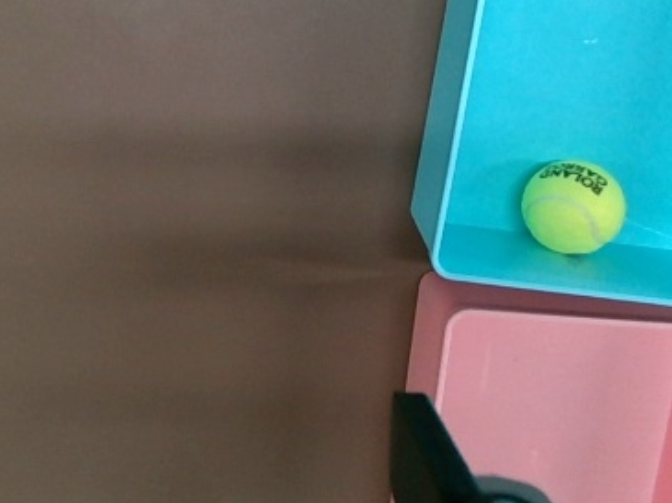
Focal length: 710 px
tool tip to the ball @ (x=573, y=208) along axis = 32.0 cm.
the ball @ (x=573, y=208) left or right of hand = Right.
